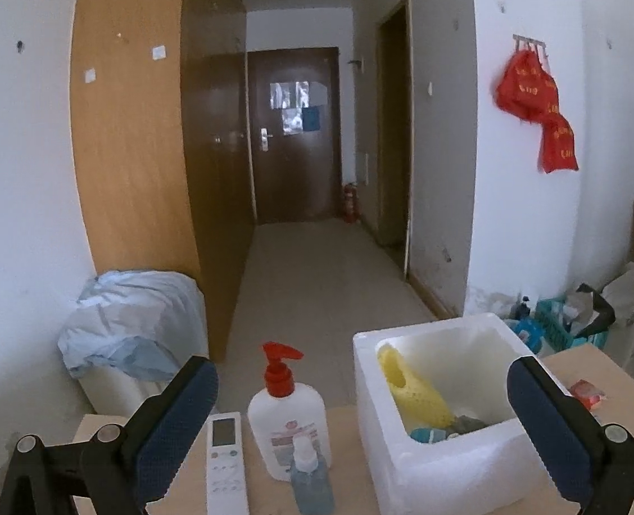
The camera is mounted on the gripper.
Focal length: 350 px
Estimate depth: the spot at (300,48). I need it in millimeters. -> Depth: 3358 millimeters.
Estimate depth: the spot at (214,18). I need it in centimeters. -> Somewhere near 175.1 centimeters.
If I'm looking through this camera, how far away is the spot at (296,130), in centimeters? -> I'd say 370.6 centimeters.
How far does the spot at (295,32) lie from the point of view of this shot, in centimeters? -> 329.0 centimeters, roughly.
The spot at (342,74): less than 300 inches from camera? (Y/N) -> Y.
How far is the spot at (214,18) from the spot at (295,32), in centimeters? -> approx 187.5 centimeters
